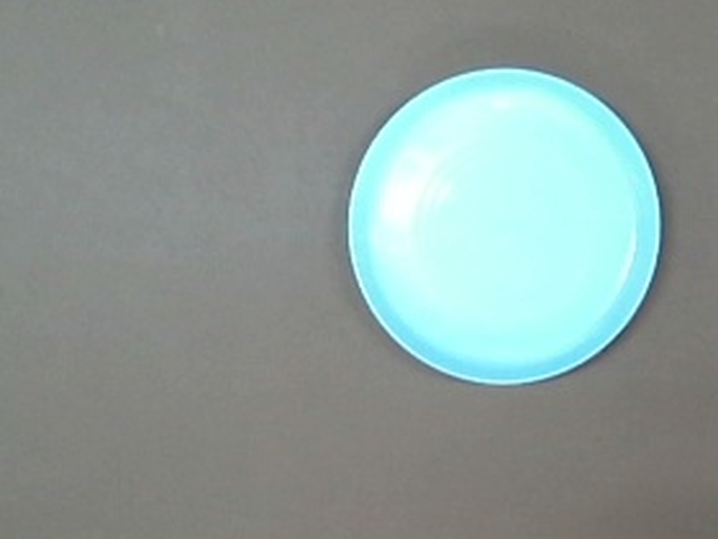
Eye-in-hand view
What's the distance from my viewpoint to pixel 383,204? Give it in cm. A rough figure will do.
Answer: Around 61 centimetres
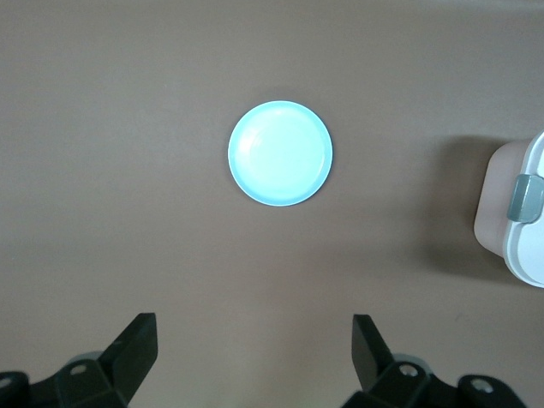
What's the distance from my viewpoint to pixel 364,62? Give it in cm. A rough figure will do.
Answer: Around 58 centimetres
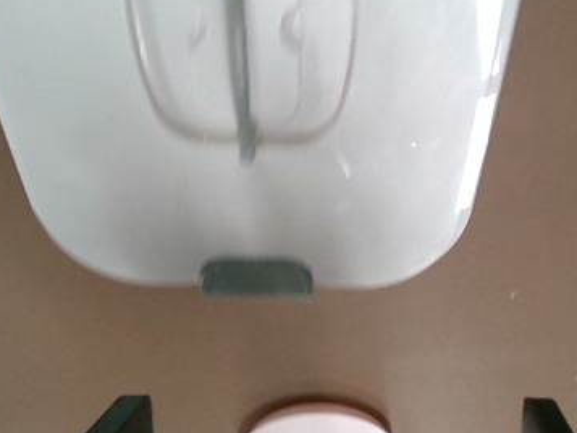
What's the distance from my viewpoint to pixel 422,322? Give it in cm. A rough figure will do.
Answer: Around 61 centimetres
